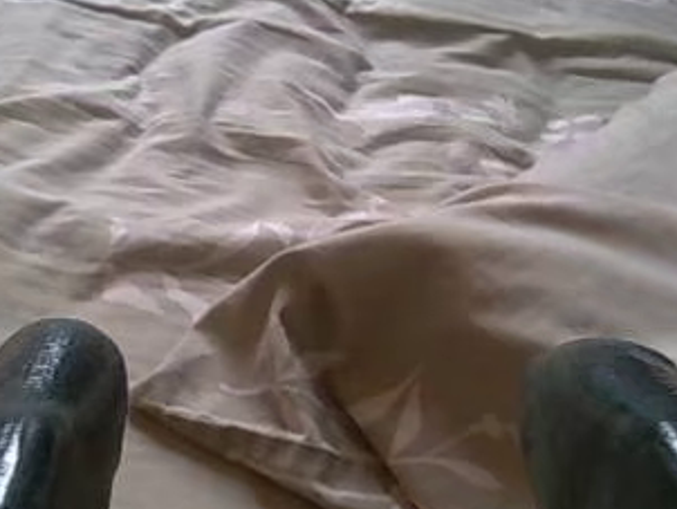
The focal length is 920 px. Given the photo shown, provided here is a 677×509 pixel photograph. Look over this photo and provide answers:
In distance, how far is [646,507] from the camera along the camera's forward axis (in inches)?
2.98

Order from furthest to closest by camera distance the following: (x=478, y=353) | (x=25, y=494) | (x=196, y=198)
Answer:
(x=196, y=198), (x=478, y=353), (x=25, y=494)

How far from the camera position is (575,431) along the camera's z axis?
0.091 meters

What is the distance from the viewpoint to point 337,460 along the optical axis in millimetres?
383

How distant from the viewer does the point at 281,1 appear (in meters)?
0.709

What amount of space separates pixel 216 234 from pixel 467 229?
16.5 centimetres

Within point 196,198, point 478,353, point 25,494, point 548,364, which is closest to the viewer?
point 25,494

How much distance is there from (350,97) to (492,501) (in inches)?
14.12

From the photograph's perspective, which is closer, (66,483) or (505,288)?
(66,483)

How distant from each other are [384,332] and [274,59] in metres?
0.321

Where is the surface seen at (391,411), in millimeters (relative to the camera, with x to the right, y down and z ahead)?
(21, 67, 385)

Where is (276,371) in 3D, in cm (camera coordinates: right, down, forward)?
(-2.8, 5.2, 39.7)

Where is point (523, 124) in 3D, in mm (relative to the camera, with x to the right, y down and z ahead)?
(128, -91, 655)

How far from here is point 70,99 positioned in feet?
1.868

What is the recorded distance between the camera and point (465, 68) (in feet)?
2.275

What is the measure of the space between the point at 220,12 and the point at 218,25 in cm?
1.9

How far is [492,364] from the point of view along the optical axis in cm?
35.8

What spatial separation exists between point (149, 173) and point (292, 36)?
199mm

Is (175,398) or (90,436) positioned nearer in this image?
(90,436)

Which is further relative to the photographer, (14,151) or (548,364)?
(14,151)

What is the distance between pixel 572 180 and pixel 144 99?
0.958 feet

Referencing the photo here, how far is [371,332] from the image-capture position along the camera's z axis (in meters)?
0.391

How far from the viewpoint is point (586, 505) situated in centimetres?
8.8
